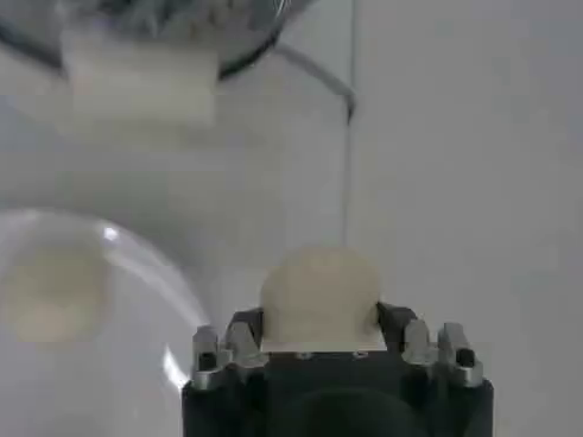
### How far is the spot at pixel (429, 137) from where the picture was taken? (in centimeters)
approx. 64.3 cm

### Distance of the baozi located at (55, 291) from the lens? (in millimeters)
approx. 353 mm

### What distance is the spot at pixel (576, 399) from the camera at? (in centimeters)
approx. 73.8 cm

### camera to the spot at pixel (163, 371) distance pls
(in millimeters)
approx. 390 mm

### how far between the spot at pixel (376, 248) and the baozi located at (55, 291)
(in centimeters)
approx. 39.5 cm

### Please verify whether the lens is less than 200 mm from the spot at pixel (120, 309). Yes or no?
no

